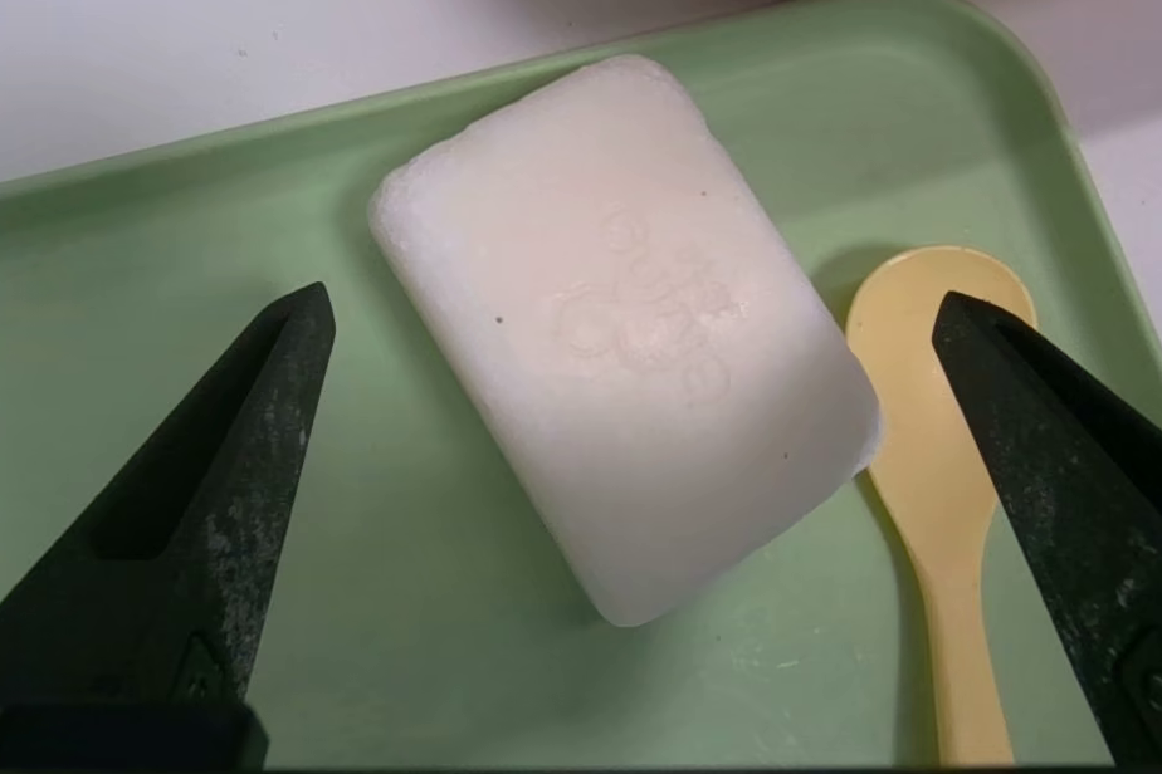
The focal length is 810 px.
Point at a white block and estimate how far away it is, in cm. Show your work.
Location: (634, 327)
Endpoints: (502, 109), (763, 545)
Size in the image = √((763 − 502)² + (545 − 109)²) = 508 px
Real size ≈ 8.4 cm
Distance from the camera = focal length × real size ÷ size in the image = 810 × 8.4 ÷ 508 = 13.4 cm
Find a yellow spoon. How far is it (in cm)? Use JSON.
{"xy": [929, 478], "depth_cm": 15.7}
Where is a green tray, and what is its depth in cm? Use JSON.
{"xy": [1, 317], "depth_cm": 14.5}
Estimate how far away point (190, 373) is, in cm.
14.8
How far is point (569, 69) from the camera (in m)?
0.161
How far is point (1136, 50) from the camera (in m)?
0.195
